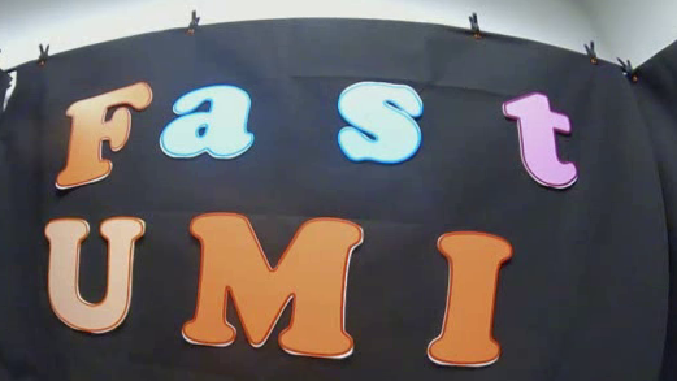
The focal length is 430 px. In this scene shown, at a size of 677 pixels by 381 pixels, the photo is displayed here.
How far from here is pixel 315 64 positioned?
3.578ft

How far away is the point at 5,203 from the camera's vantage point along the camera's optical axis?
101.1 centimetres

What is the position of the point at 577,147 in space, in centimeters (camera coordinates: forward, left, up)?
(96.8, -60.2, 17.1)

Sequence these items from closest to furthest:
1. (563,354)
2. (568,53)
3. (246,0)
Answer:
(563,354) → (568,53) → (246,0)

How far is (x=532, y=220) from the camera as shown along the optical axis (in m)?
0.897

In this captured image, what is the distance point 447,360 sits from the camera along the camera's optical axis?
785 millimetres

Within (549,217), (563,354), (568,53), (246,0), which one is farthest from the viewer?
(246,0)

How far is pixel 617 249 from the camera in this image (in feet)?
2.827

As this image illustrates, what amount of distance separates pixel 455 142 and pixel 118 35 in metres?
1.161

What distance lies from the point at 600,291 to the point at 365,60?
84.7cm

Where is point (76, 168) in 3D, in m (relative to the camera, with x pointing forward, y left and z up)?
(1.024, 0.701, 0.117)

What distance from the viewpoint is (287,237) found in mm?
902

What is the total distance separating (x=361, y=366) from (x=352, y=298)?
16.0cm

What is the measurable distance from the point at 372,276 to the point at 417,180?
26.6cm

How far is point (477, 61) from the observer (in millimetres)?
1078

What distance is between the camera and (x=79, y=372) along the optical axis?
812mm

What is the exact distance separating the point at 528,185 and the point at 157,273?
34.69 inches

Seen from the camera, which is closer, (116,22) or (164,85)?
(164,85)

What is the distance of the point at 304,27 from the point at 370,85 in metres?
0.305

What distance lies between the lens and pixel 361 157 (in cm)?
97.0

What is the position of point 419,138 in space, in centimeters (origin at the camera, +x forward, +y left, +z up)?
(98.5, -18.7, 14.6)

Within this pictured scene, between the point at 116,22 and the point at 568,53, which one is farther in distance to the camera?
the point at 116,22

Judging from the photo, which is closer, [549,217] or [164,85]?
[549,217]
